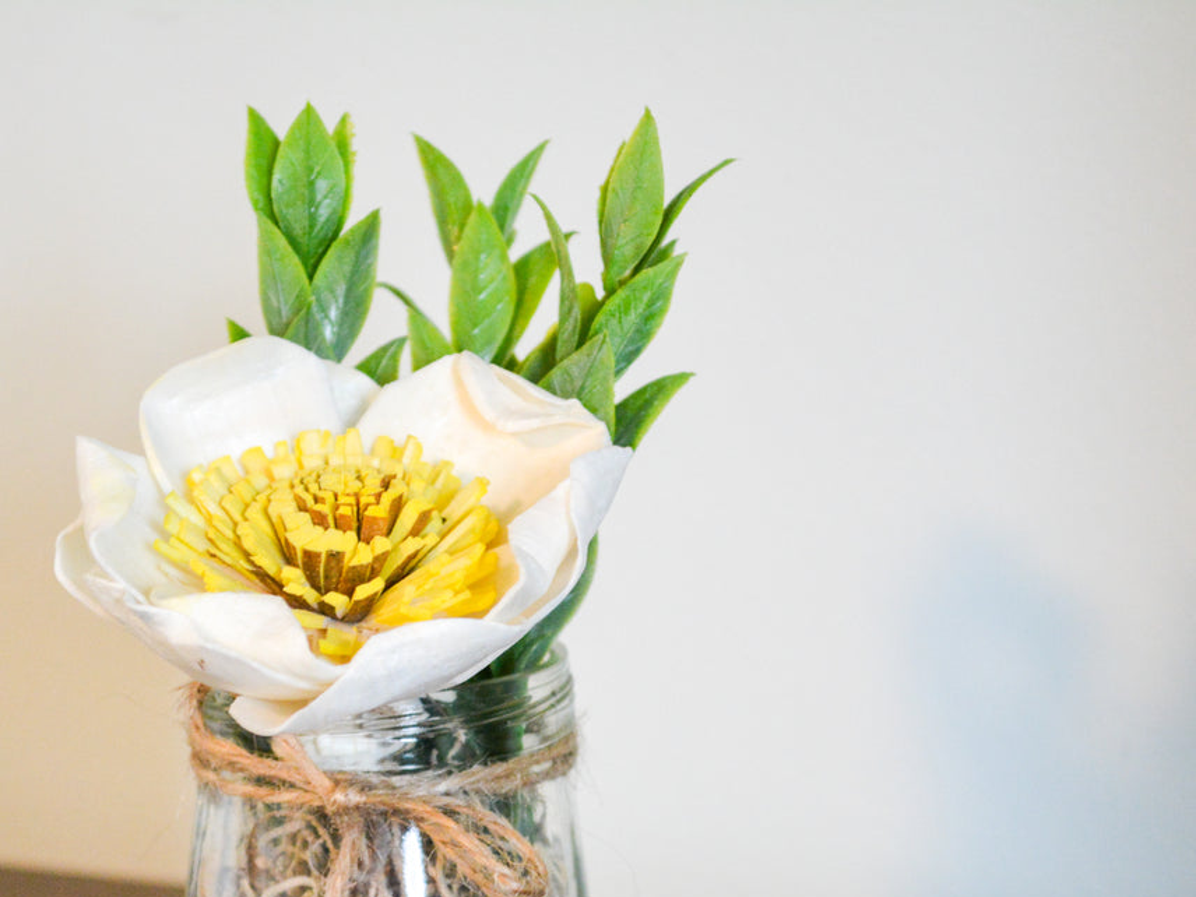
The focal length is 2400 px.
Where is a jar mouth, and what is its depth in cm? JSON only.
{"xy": [433, 725], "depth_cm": 41.7}
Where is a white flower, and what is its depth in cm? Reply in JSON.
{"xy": [264, 625], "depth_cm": 38.5}
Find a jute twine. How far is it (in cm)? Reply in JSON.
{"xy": [407, 805], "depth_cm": 40.9}
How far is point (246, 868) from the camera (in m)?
0.432
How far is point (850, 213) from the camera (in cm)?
52.7
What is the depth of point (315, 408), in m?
0.422
